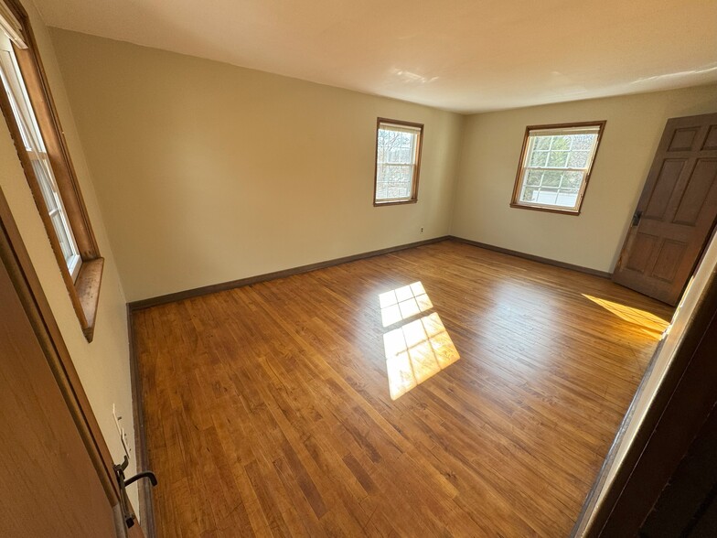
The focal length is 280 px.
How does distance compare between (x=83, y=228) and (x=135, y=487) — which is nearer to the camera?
(x=135, y=487)

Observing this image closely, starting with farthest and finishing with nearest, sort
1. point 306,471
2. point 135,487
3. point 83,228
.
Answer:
point 83,228, point 306,471, point 135,487

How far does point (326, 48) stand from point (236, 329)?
2533 millimetres

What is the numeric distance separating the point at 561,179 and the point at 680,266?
185cm

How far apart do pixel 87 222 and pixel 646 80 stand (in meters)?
5.04

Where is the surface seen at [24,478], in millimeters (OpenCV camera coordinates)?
(-393, 245, 327)

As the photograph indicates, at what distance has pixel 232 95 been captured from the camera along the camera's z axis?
111 inches

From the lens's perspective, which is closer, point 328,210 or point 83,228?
point 83,228

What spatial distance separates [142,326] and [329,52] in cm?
294

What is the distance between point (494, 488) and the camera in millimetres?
1361

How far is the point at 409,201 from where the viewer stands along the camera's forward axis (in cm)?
491

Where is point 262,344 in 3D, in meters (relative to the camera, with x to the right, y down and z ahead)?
(-0.81, 0.64, 2.36)

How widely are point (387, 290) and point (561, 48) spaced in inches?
105

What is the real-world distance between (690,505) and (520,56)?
2.96m

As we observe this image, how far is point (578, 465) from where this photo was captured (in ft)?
4.84

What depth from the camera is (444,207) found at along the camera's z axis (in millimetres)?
5586

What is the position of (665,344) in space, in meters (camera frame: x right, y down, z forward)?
(1.91, 0.47, 1.74)

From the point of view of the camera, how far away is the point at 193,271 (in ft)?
10.0

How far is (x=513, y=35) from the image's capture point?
197cm

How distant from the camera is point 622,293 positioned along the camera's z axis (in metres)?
3.56

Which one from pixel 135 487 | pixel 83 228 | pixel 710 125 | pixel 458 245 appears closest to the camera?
pixel 135 487

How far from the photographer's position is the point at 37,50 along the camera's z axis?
147 cm
